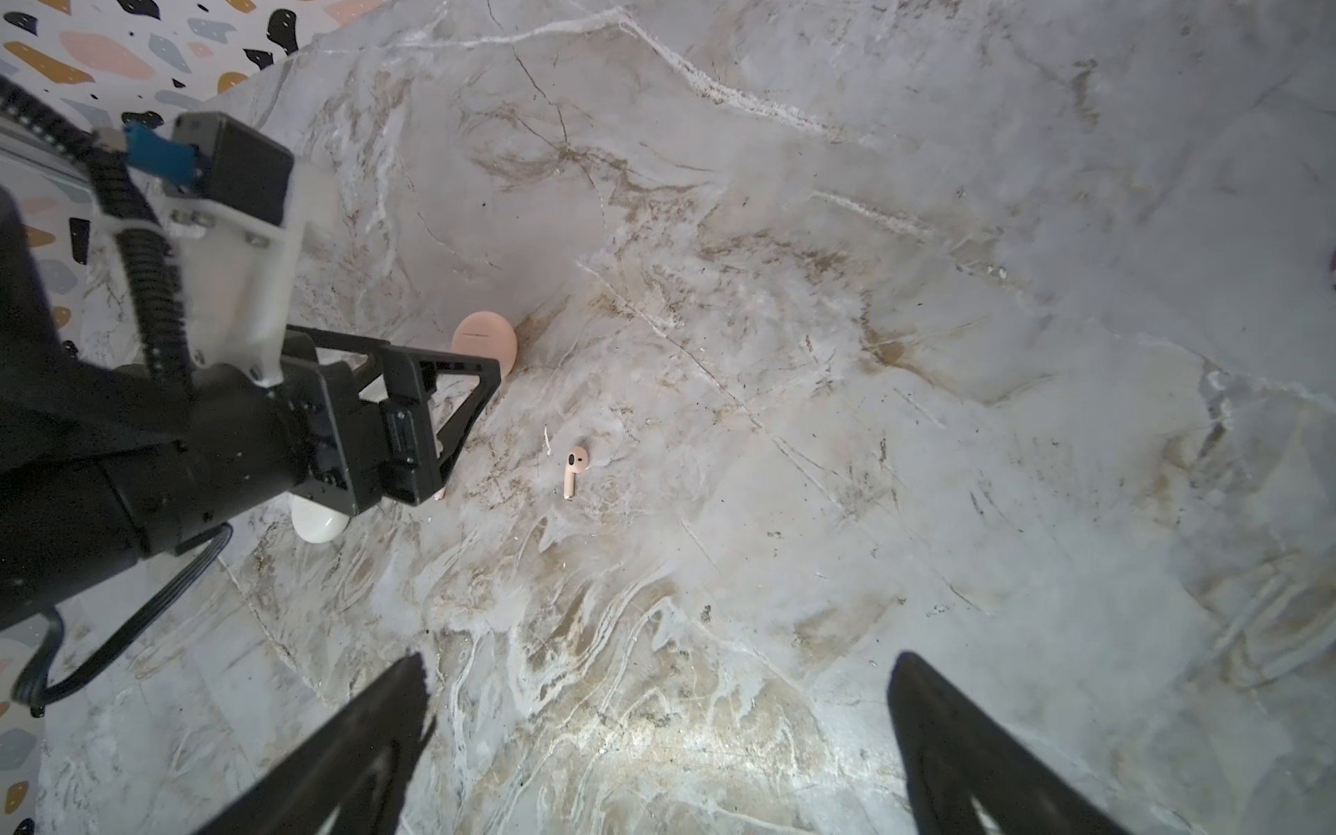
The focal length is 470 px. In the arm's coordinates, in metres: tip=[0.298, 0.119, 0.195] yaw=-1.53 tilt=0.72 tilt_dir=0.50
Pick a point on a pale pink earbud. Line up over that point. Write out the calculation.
Pale pink earbud: pixel (577, 462)
Where the gripper would land: (772, 561)
Offset right in the picture ≈ -0.118 m
Offset up in the picture ≈ 0.055 m
Picture right, in the arm's axes = (cos(yaw), sin(yaw)) = (cos(-1.53), sin(-1.53)) = (0.041, -0.999)
Picture up, in the arm's axes = (-sin(yaw), cos(yaw)) = (0.999, 0.041)
Move = offset right * picture right + offset up * picture up = -0.118 * (0.041, -0.999) + 0.055 * (0.999, 0.041) = (0.050, 0.120) m
Goal = tip + move = (0.298, 0.119) + (0.050, 0.120) = (0.348, 0.239) m
Distance to move = sqrt(0.050^2 + 0.120^2) = 0.130 m
Lined up before moving (within 0.02 m)? 0.130 >= 0.02, so no
